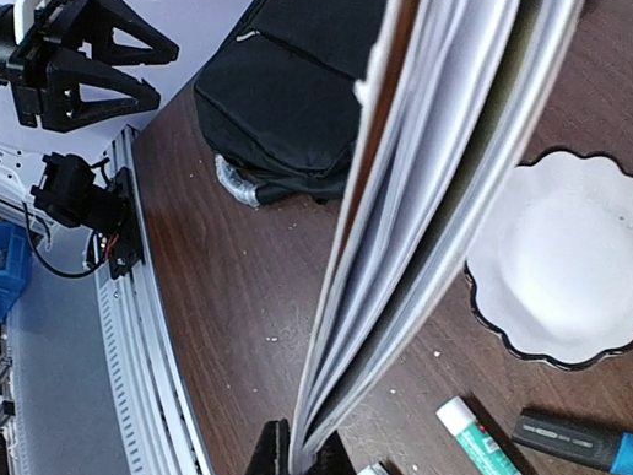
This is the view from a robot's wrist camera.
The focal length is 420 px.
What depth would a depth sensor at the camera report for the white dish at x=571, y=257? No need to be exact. Roughly 249 mm.
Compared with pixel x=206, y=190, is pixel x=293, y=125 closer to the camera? Yes
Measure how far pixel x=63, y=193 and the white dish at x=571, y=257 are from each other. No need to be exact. Straight line: 552 mm.
